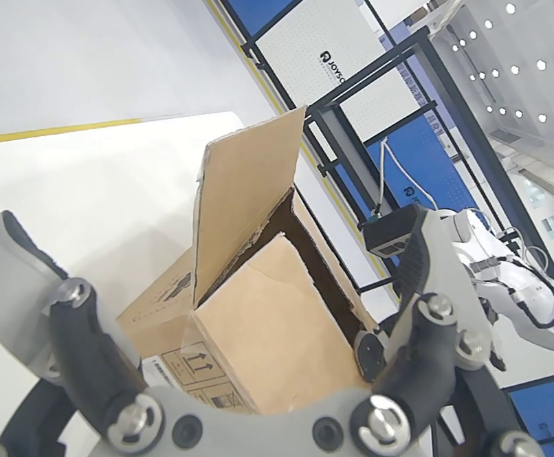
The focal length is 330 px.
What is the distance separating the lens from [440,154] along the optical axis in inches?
113.46

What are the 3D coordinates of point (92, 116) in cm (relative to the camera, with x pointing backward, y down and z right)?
(-126.3, -45.5, -75.5)

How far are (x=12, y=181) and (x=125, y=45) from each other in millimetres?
1684

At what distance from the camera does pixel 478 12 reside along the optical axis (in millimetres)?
4853

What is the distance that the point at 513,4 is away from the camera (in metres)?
4.57

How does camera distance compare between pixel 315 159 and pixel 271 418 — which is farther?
pixel 315 159

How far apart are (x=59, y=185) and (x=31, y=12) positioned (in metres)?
1.41

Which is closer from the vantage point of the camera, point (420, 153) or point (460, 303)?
point (460, 303)

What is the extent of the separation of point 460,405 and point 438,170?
10.561 feet

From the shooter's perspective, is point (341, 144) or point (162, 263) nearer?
point (162, 263)

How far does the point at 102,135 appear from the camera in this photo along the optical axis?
437 mm

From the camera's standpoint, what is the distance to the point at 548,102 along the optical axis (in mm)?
4985

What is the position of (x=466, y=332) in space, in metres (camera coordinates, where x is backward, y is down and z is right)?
(-0.089, 0.027, 0.049)

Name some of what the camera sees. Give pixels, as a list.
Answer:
- box [252,313]

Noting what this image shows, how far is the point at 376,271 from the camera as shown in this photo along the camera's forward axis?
3.19m

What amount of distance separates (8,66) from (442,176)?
3.09 metres

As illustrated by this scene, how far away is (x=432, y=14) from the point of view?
462.6 cm

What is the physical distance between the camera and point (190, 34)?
2.28 meters
